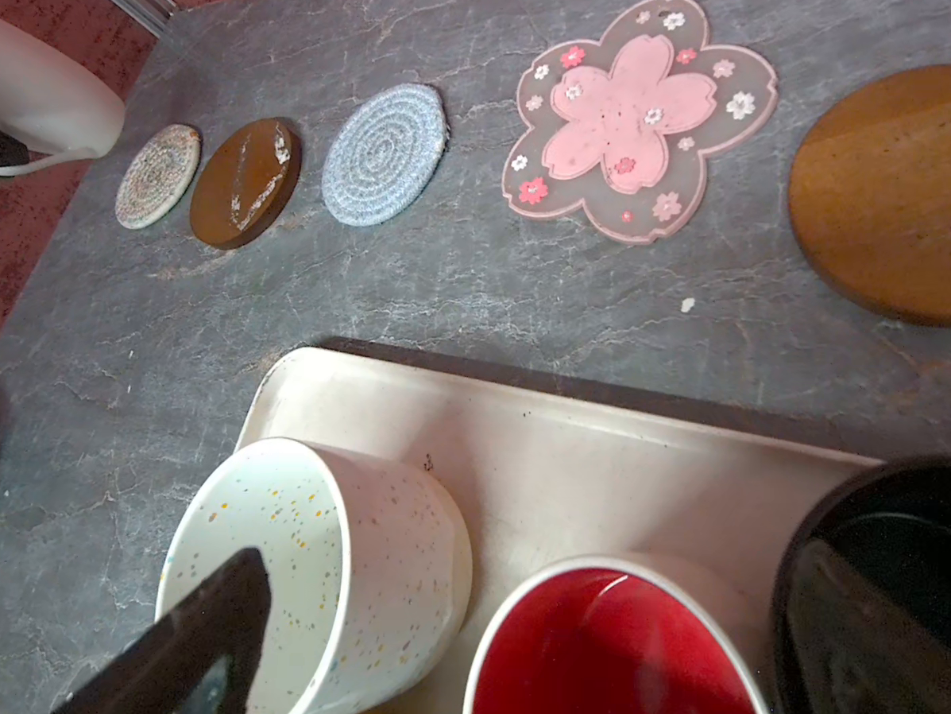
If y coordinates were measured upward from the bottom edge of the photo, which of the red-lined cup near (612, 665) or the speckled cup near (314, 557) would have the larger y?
The speckled cup.

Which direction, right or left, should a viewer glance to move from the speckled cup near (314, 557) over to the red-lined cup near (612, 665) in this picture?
Right.

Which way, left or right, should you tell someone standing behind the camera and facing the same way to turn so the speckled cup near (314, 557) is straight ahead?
Left.

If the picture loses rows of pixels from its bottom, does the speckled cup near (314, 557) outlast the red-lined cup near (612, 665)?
Yes.

